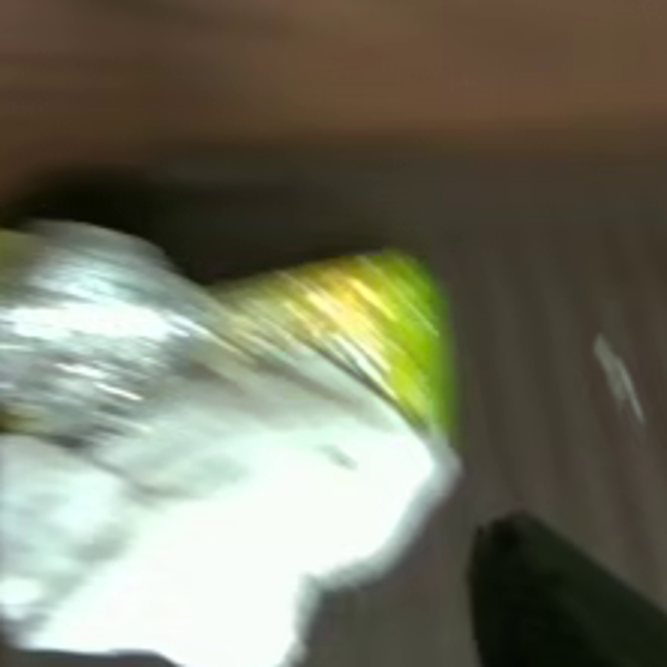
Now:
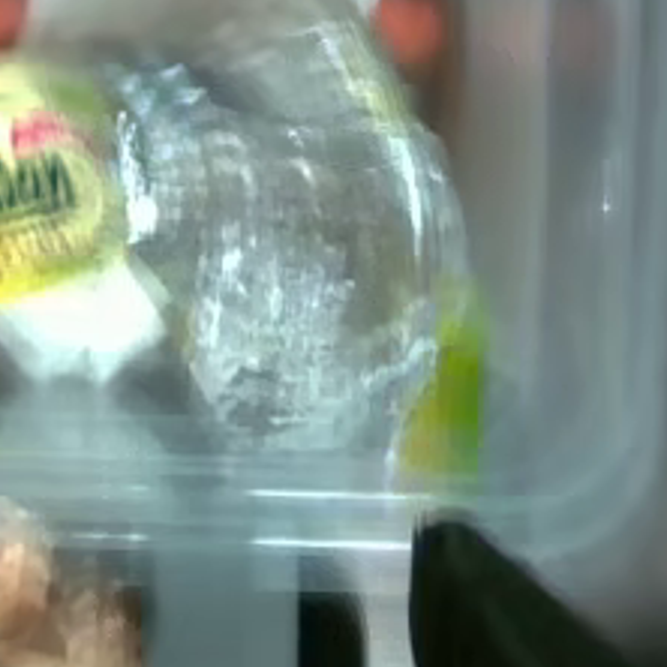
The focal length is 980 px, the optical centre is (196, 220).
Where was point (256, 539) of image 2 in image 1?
out of view
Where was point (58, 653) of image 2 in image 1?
out of view
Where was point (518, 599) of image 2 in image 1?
on the gripper
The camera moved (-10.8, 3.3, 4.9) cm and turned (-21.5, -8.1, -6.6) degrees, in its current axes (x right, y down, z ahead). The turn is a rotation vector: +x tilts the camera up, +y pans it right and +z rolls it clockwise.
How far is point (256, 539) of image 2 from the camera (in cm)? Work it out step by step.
Match in image 1: out of view, so can't triangulate
Depth ≈ 23.6 cm
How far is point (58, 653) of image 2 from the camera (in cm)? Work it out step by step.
Match in image 1: out of view, so can't triangulate
Depth ≈ 21.6 cm
